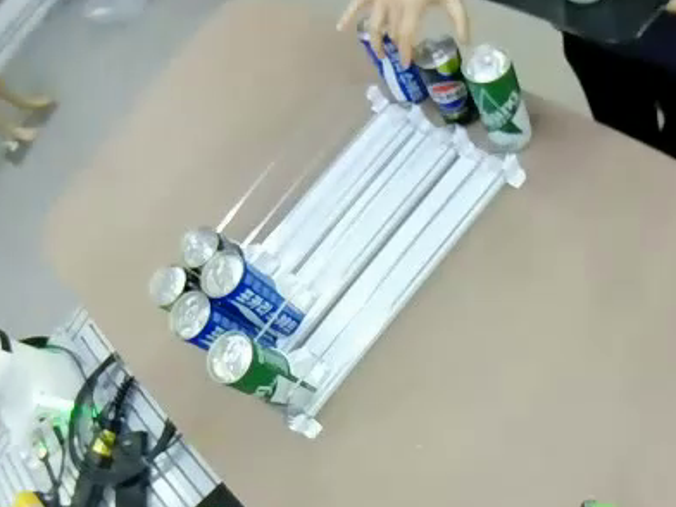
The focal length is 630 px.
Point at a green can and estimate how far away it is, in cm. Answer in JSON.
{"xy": [244, 366], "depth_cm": 56.6}
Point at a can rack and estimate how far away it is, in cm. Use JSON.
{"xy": [390, 204], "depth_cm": 73.7}
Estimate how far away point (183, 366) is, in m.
0.77
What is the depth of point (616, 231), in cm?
64.2
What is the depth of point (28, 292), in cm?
238.7
